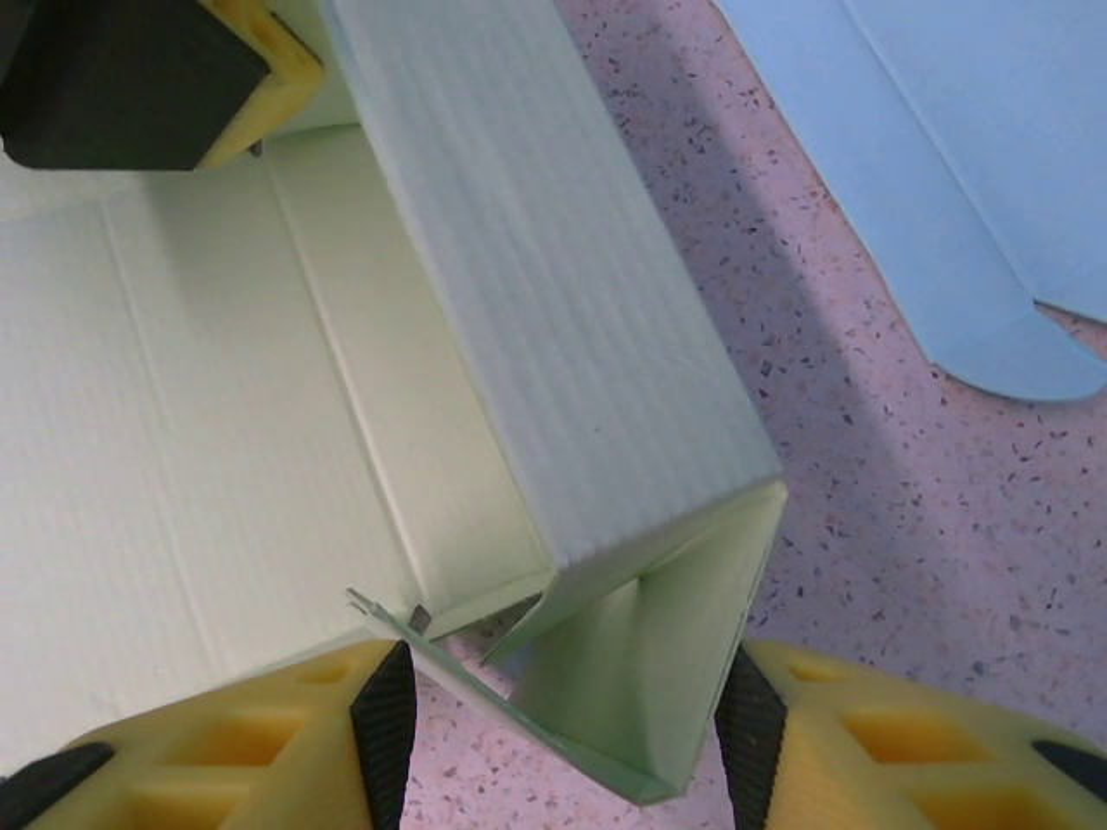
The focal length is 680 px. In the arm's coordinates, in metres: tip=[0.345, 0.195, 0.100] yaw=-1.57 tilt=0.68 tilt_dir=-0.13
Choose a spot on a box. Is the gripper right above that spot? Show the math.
Box: pixel (412, 367)
Going straight down, the gripper lands at: (529, 624)
Gap right in the picture ~ -0.033 m
Gap up in the picture ~ 0.071 m
Picture right, in the arm's axes = (cos(yaw), sin(yaw)) = (cos(-1.57), sin(-1.57)) = (0.001, -1.000)
Picture up, in the arm's axes = (-sin(yaw), cos(yaw)) = (1.000, 0.001)
Move = gap right * picture right + gap up * picture up = -0.033 * (0.001, -1.000) + 0.071 * (1.000, 0.001) = (0.071, 0.033) m
Target = tip + move = (0.345, 0.195) + (0.071, 0.033) = (0.416, 0.228) m
Distance to move = sqrt(0.071**2 + 0.033**2) = 0.078 m
Lined up (within 0.02 m)? 0.078 >= 0.02, so no
